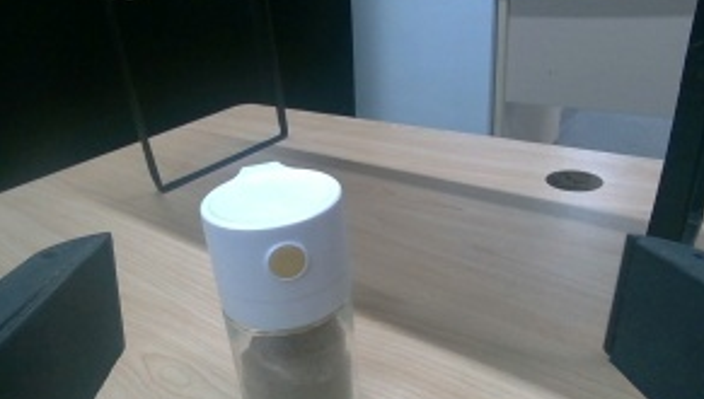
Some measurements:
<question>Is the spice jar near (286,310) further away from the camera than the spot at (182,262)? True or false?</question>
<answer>False.</answer>
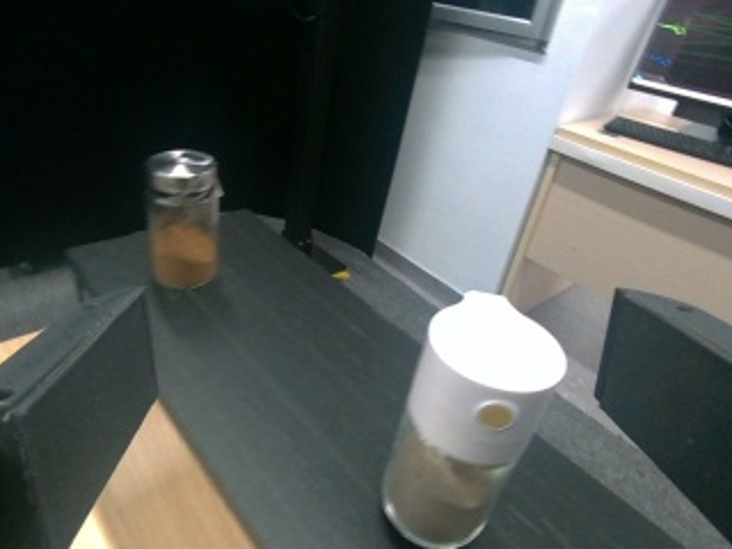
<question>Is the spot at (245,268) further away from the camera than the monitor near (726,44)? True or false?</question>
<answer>False.</answer>
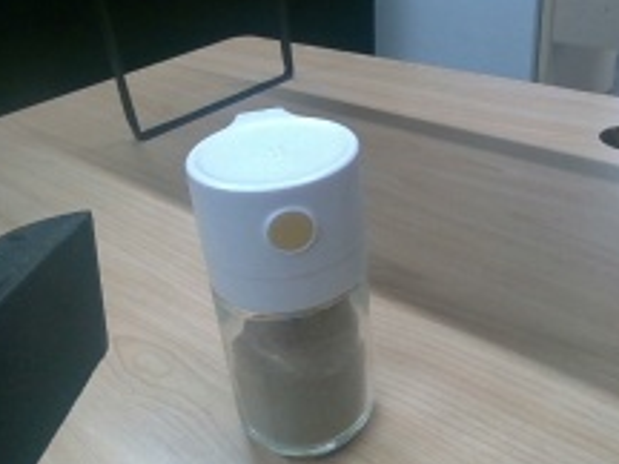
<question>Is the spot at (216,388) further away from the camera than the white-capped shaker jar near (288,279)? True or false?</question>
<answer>True.</answer>
